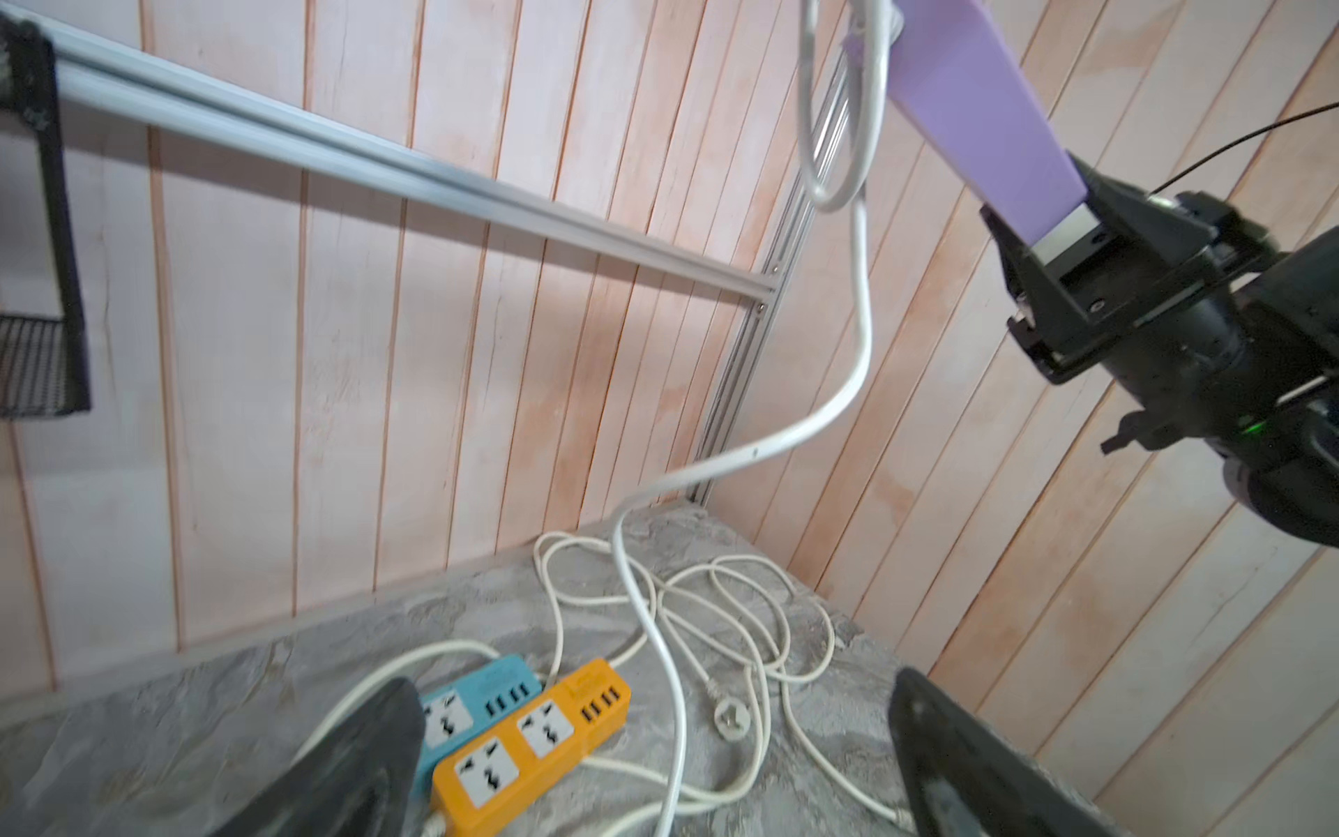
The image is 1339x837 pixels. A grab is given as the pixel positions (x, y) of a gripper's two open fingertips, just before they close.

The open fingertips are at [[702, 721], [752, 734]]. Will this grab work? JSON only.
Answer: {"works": true}

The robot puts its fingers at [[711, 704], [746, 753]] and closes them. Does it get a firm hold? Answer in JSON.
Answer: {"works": false, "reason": "blocked"}

